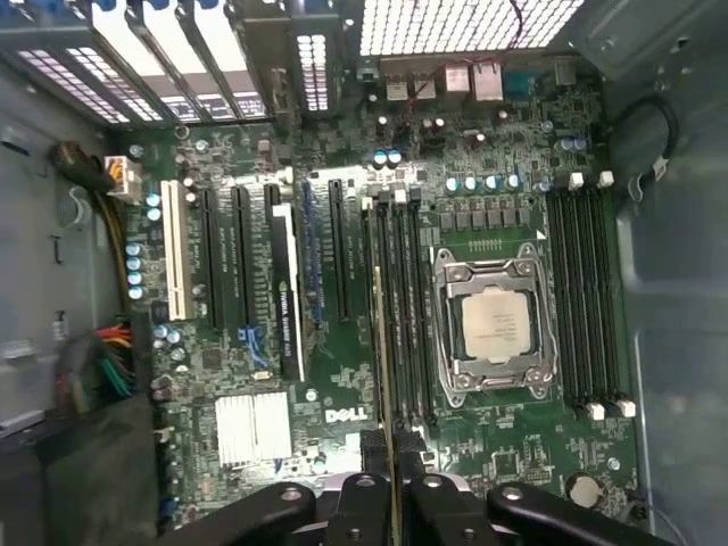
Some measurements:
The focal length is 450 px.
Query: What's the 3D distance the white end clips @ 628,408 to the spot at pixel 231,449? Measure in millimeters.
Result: They're about 249 mm apart.
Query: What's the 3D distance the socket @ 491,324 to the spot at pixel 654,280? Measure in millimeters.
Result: They're about 103 mm apart.
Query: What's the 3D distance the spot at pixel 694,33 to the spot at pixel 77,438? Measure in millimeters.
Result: They're about 335 mm apart.
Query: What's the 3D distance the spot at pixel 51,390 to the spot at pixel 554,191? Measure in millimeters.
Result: They're about 308 mm apart.
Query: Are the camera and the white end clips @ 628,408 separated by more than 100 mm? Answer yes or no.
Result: yes
